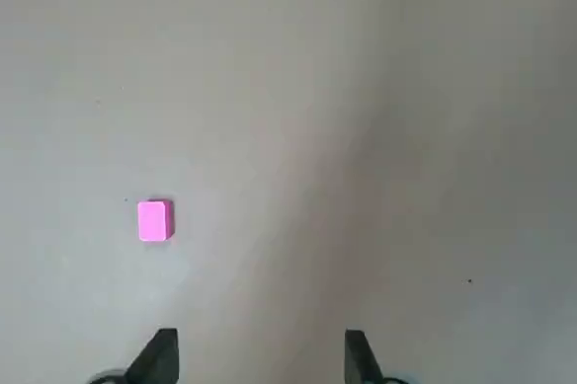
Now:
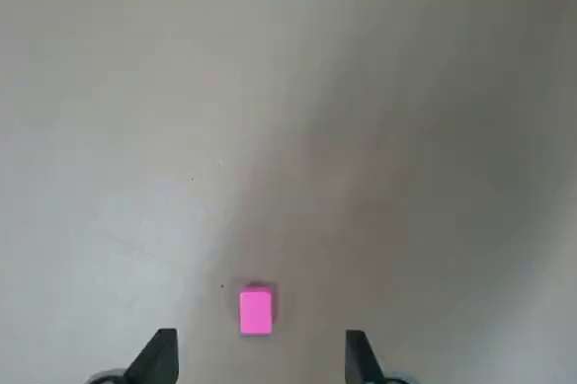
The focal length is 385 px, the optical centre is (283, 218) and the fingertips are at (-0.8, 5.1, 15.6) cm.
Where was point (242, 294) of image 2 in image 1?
[139, 204]
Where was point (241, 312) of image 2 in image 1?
[139, 220]
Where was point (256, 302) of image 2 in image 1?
[153, 212]
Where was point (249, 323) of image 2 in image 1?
[147, 230]
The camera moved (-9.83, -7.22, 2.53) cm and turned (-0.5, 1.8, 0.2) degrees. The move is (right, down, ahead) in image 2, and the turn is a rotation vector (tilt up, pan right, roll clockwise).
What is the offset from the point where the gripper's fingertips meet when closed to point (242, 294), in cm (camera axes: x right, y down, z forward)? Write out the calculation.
Match in image 1: (139, 204)
Lens distortion: small
Corrected for the turn = (139, 204) rotated by (0.5, -1.8, -0.2) degrees = (125, 201)
Shift in x = 125 − 242 = -117 px
Pixels from centre = 125 − 283 = -158 px
Depth = (focal length × move right − pixels from centre × move ahead) / shift = (385 × (-9.83) − (-158) × 2.53) / (-117) = (-3784.55 − (-399.74)) / (-117) = -3384.81 / (-117) = 28.9 cm
Right of the camera = (x − centre x) × depth / focal length = (242 − 283) × 28.9 / 385 = -3.1 cm
Down from the camera = (y − centre y) × depth / focal length = (294 − 218) × 28.9 / 385 = 5.7 cm
From the fingertips = (right, down, depth) − fingertips = (-3.1, 5.7, 28.9) − (-0.8, 5.1, 15.6) = (-2.3, 0.6, 13.3) cm
Between the fingers? no
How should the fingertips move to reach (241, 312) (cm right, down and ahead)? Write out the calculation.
Match in image 1: (139, 220)
Lens distortion: small
Corrected for the turn = (139, 220) rotated by (0.5, -1.8, -0.2) degrees = (125, 217)
Shift in x = 125 − 241 = -116 px
Pixels from centre = 125 − 283 = -158 px
Depth = (focal length × move right − pixels from centre × move ahead) / shift = (385 × (-9.83) − (-158) × 2.53) / (-116) = (-3784.55 − (-399.74)) / (-116) = -3384.81 / (-116) = 29.2 cm
Right of the camera = (x − centre x) × depth / focal length = (241 − 283) × 29.2 / 385 = -3.2 cm
Down from the camera = (y − centre y) × depth / focal length = (312 − 218) × 29.2 / 385 = 7.1 cm
From the fingertips = (right, down, depth) − fingertips = (-3.2, 7.1, 29.2) − (-0.8, 5.1, 15.6) = (-2.4, 2.0, 13.6) cm
Between the fingers? no
